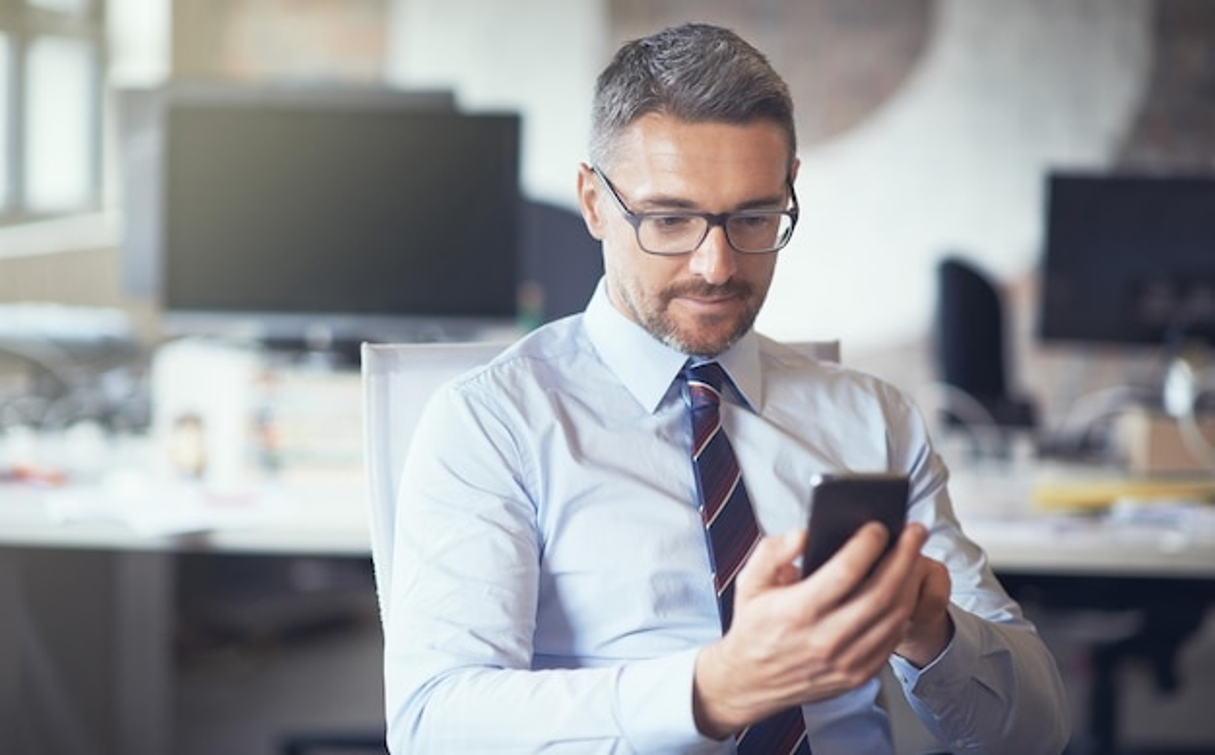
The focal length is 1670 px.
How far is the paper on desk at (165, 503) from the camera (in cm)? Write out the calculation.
Endpoints: (50, 491), (285, 511)
Real size ≈ 34.7 cm
Size in the image = √((285 - 50)² + (511 - 491)²) = 236 px
Depth = focal length · real size / size in the image = 1670 · 34.7 / 236 = 245.5 cm
